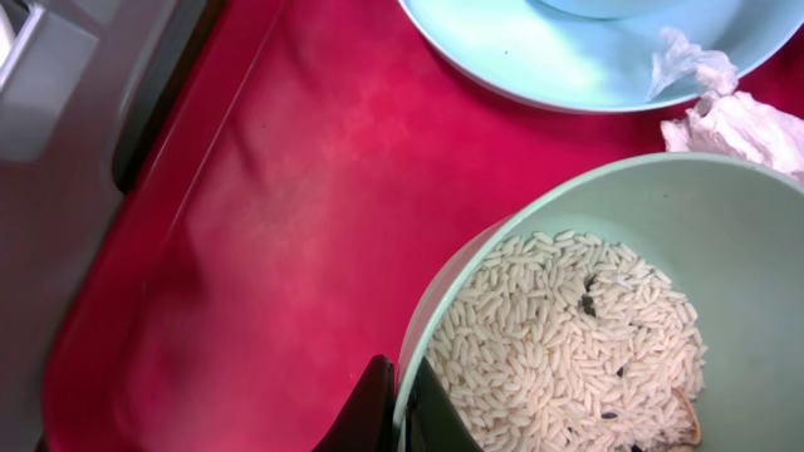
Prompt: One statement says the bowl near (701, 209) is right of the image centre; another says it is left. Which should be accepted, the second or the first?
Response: The first

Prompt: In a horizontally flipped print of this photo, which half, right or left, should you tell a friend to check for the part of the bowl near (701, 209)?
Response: Left

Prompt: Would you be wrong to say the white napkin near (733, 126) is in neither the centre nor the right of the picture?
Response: Yes

